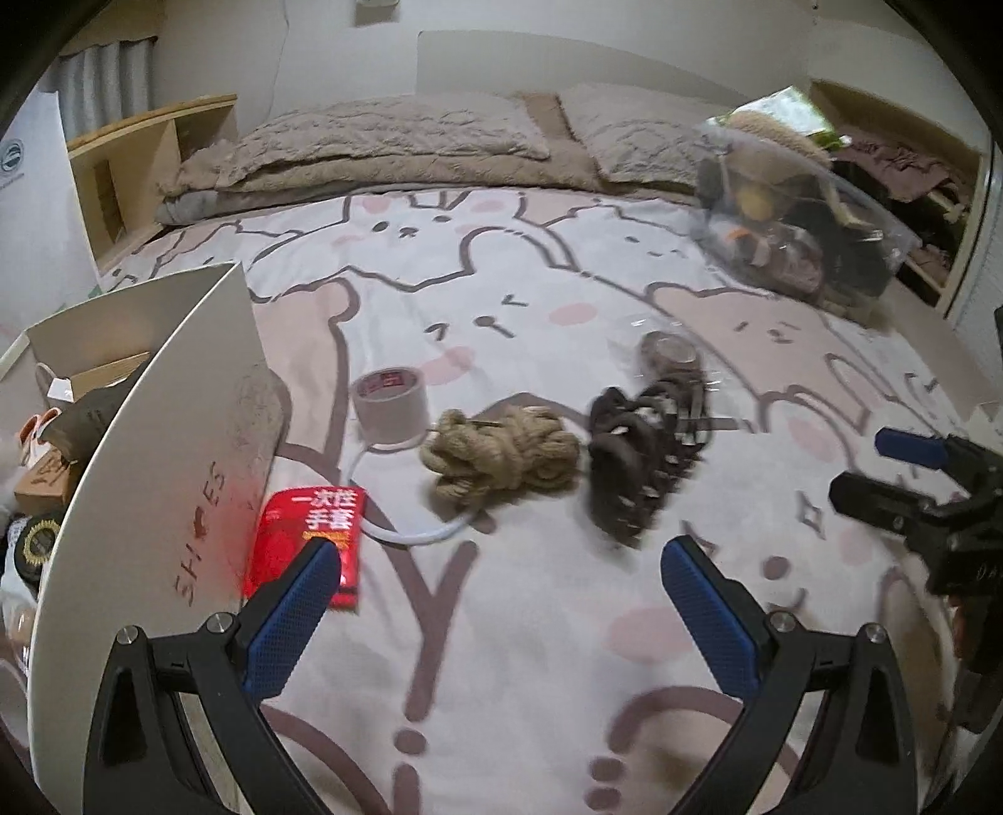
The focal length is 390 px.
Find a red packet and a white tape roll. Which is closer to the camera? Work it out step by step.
Red packet: at (301, 513), depth ~ 17.7 cm
White tape roll: at (388, 400), depth ~ 20.0 cm
Comparison: 17.7 < 20.0
Answer: red packet
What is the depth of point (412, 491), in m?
0.197
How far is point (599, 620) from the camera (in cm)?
15.3
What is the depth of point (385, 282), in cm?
35.1
